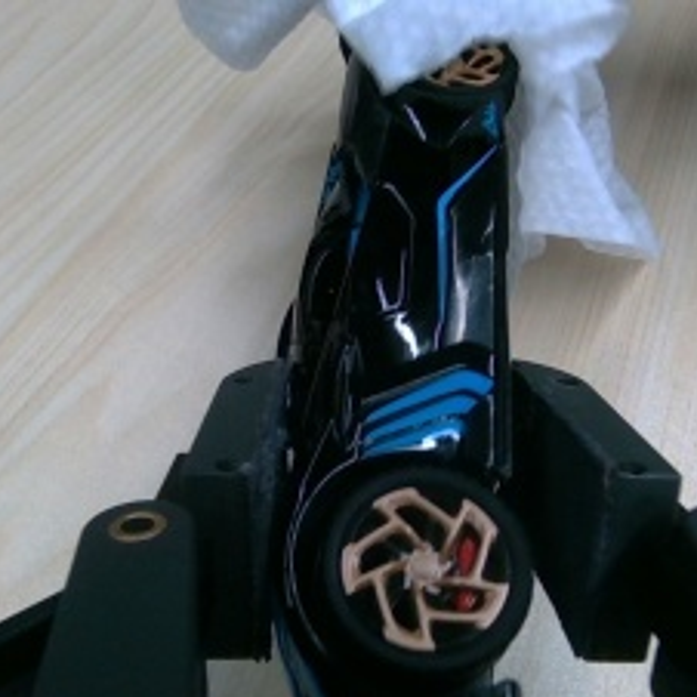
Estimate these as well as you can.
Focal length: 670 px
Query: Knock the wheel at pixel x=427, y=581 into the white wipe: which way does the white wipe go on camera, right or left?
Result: Right.
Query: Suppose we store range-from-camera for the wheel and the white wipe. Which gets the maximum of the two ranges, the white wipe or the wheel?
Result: The white wipe.
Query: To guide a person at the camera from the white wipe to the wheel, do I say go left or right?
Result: Left.
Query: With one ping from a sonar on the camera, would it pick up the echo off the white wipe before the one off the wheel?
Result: No.
